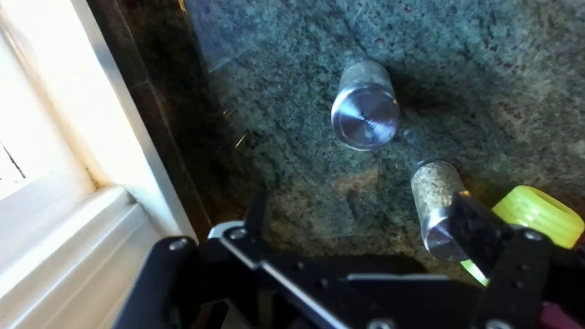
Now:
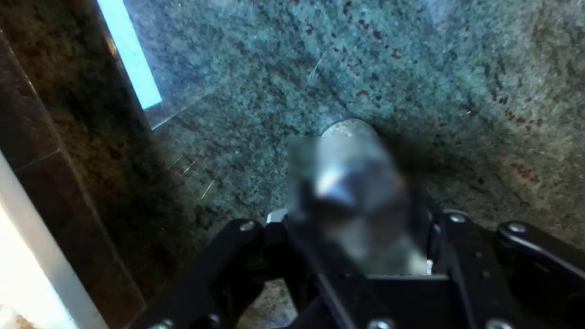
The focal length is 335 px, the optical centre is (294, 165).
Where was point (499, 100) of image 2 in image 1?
[490, 48]
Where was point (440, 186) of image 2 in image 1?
[439, 119]
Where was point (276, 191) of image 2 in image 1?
[308, 119]
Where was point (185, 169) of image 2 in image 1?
[239, 99]
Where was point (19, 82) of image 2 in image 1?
[121, 27]
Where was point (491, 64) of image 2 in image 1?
[484, 17]
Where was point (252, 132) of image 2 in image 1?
[292, 70]
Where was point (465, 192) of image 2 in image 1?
[460, 125]
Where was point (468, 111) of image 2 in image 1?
[464, 57]
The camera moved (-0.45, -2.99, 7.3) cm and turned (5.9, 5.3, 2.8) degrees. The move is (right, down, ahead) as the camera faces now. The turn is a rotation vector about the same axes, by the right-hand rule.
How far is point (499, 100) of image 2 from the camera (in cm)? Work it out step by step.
In image 1: (490, 48)
Lens distortion: small
With the camera's turn undone = (490, 48) rotated by (-5.9, -5.3, -2.8) degrees = (441, 82)
Parallax in x = 441 - 499 = -58 px
Pixels from centre = 441 - 294 = 147 px
Depth = (focal length * move right - pixels from centre * move ahead) / parallax = (335 * (-0.45) - 147 * 7.3) / (-58) = (-150.75 - 1073.1) / (-58) = -1223.85 / (-58) = 21.1 cm
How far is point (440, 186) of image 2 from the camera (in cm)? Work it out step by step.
In image 1: (439, 119)
Lens distortion: small
With the camera's turn undone = (439, 119) rotated by (-5.9, -5.3, -2.8) degrees = (401, 149)
Parallax in x = 401 - 440 = -39 px
Pixels from centre = 401 - 294 = 107 px
Depth = (focal length * move right - pixels from centre * move ahead) / parallax = (335 * (-0.45) - 107 * 7.3) / (-39) = (-150.75 - 781.1) / (-39) = -931.85 / (-39) = 23.9 cm
